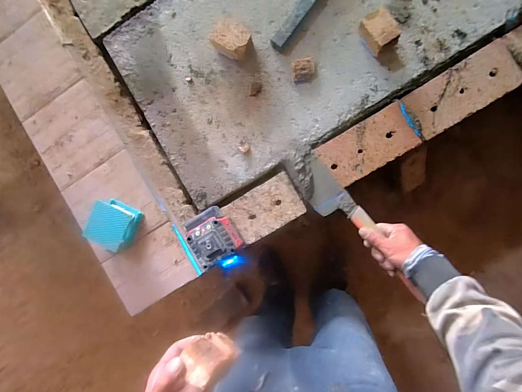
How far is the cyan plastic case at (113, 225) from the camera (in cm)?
64.9
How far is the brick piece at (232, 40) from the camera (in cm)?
63.0
